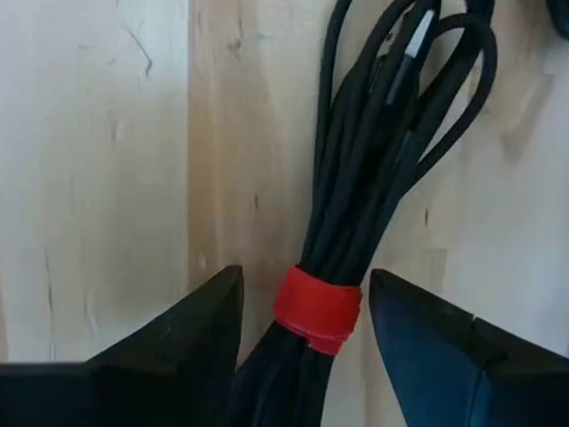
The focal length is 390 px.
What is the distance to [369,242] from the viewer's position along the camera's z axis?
10.6 centimetres

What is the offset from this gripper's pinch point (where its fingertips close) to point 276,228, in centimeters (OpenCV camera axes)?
(-0.9, -1.6, 0.6)

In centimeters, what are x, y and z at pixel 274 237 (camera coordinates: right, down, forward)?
(-0.3, 0.7, 11.6)

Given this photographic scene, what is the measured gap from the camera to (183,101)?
9.7 centimetres

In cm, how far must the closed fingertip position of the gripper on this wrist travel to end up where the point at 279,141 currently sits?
4.1

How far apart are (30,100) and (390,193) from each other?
9.0 centimetres

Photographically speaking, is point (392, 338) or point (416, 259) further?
point (416, 259)

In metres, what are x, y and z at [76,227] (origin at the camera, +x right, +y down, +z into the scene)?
(-0.052, 0.003, 0.093)

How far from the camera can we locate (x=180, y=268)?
0.349 feet

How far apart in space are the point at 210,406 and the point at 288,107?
78 millimetres

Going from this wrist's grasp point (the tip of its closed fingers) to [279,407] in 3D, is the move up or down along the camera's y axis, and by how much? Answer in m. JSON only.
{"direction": "down", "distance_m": 0.035}

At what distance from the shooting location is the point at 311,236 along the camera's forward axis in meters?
0.108

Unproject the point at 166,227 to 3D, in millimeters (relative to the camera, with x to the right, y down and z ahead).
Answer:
(-32, 4, 102)

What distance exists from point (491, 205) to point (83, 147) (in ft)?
0.445

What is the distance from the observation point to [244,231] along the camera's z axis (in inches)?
4.39

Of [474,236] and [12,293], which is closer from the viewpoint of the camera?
[12,293]

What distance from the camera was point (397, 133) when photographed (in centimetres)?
10.3

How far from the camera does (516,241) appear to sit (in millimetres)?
152

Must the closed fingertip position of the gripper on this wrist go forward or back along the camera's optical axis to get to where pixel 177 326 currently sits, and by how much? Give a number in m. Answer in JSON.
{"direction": "back", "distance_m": 0.040}

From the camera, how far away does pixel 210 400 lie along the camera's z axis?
0.074 metres

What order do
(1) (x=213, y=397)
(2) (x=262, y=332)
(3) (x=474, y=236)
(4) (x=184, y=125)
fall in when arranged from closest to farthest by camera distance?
(1) (x=213, y=397), (4) (x=184, y=125), (2) (x=262, y=332), (3) (x=474, y=236)

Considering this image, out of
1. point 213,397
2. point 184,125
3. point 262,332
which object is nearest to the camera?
point 213,397

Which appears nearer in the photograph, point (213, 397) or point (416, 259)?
point (213, 397)

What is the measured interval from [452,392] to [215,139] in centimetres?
7.8

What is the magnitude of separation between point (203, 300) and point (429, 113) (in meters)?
0.075

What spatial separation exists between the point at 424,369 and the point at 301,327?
0.118 ft

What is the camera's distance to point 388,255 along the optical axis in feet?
0.427
